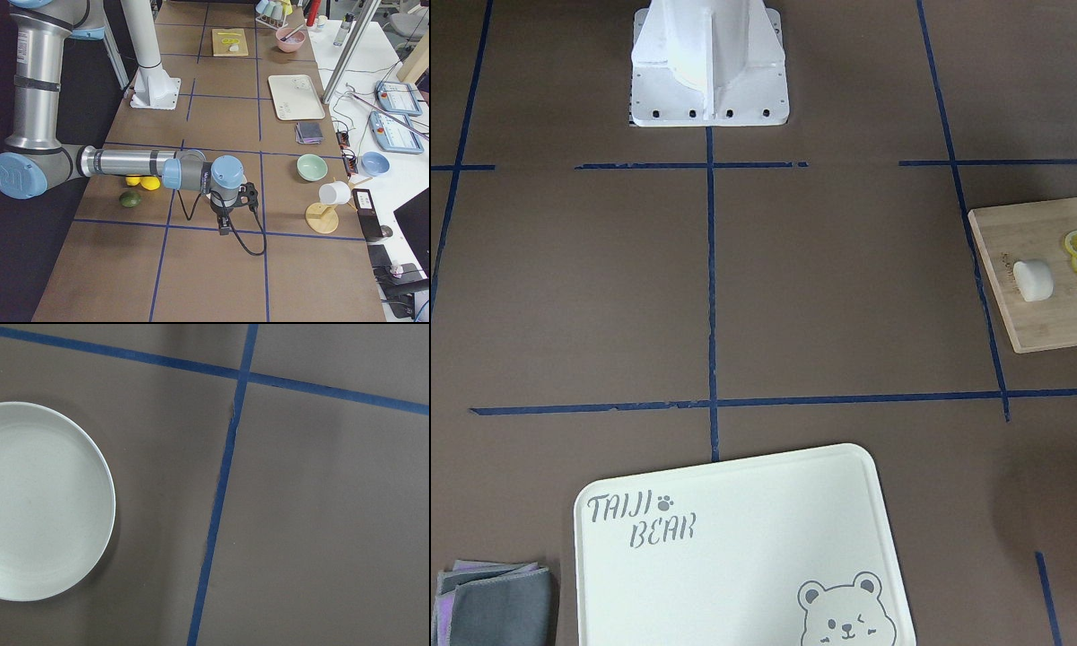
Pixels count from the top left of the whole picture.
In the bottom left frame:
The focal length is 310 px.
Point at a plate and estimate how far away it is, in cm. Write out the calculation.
Pixel: (47, 501)
Edges: (58, 413), (58, 593)
Span in pixels = 593 - 413 = 180 px
Actual span ≈ 18.7 cm
Depth = focal length * actual span / span in pixels = 310 * 18.7 / 180 = 32.2 cm
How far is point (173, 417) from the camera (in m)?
0.32
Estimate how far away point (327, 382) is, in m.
0.32
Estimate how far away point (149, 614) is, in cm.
33.8
